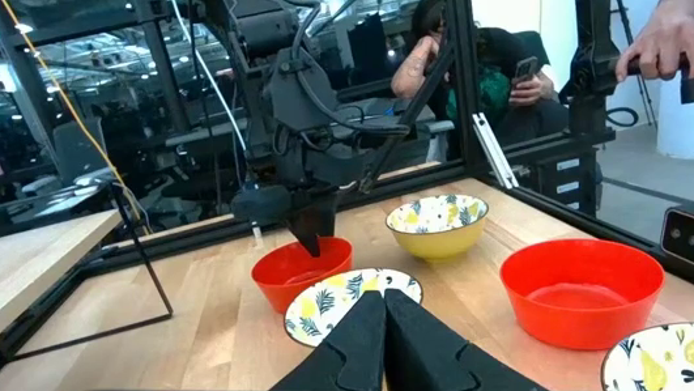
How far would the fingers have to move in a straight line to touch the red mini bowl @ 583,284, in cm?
Around 35.7 centimetres.
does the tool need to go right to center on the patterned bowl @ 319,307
Nope.
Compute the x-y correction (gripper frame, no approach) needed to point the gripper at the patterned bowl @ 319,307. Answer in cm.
Left: 3.5 centimetres, down: 14.6 centimetres.
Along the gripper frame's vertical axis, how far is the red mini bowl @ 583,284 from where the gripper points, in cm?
Down: 12.3 centimetres.
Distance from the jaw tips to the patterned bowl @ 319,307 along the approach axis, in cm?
Around 25.6 centimetres.
